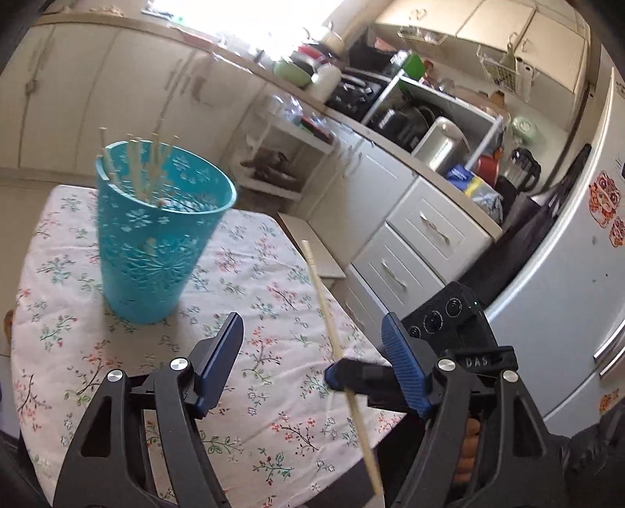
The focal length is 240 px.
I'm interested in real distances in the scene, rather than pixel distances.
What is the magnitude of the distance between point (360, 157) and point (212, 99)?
0.659 m

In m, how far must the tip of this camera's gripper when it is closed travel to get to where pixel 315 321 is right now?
0.261

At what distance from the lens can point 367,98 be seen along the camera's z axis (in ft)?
3.662

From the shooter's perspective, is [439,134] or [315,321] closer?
[315,321]

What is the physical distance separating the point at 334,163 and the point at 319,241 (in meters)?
0.371

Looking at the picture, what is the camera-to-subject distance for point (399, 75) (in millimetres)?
989

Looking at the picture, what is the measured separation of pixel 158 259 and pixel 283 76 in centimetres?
118.5

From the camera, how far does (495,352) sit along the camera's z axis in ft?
0.376

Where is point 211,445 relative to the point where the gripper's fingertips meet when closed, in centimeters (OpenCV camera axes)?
(-9.0, 13.9, 2.3)

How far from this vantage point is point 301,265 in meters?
0.482

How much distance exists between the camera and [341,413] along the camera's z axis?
258 mm

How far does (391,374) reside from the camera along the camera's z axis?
0.420ft

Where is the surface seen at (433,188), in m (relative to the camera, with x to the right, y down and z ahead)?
(0.427, -0.229, 0.736)

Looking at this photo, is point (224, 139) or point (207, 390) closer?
point (207, 390)

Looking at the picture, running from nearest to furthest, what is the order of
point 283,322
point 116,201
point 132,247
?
1. point 116,201
2. point 132,247
3. point 283,322

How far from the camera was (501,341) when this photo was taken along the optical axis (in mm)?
469

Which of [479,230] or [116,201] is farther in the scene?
[479,230]

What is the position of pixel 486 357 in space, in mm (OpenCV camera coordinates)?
(114, 67, 115)

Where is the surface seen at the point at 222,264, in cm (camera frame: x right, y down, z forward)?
(-13.8, 1.6, 35.9)

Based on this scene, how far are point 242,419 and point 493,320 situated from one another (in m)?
0.641

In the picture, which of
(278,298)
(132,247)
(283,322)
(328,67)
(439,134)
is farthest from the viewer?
(328,67)

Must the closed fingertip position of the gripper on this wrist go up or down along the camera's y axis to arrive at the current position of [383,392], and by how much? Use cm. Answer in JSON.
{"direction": "down", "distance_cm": 5.1}

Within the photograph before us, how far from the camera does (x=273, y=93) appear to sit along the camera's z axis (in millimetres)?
923

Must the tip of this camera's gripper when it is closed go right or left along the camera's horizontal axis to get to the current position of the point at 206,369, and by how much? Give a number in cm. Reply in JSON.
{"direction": "left", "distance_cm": 3.9}

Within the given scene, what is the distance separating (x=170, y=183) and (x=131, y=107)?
0.862 m

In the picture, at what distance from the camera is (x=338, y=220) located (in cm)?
103.1

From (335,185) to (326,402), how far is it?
0.931m
